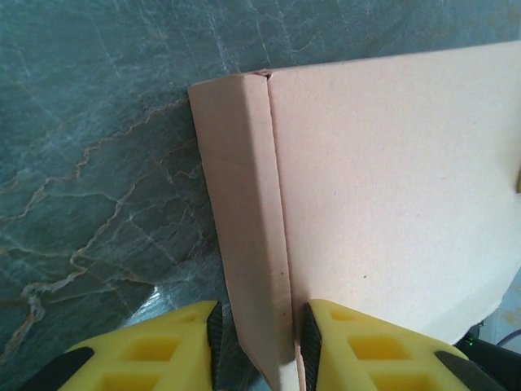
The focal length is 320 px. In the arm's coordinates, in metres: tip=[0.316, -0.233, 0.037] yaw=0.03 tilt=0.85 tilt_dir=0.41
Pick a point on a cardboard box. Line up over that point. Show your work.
Cardboard box: pixel (362, 177)
Where the gripper would land: (260, 314)
Error right in the picture ≈ 0.032 m
Error up in the picture ≈ 0.038 m
Picture right, in the arm's axes = (cos(yaw), sin(yaw)) = (cos(0.03), sin(0.03)) = (1.000, 0.030)
Picture up, in the arm's axes = (-sin(yaw), cos(yaw)) = (-0.030, 1.000)
Move = error right × picture right + error up × picture up = 0.032 × (1.000, 0.030) + 0.038 × (-0.030, 1.000) = (0.031, 0.039) m
New position = tip + move = (0.316, -0.233) + (0.031, 0.039) = (0.347, -0.194) m
Length of the move = √(0.031² + 0.039²) = 0.050 m
Lined up before the move (within 0.02 m)? 0.050 ≥ 0.02, so no
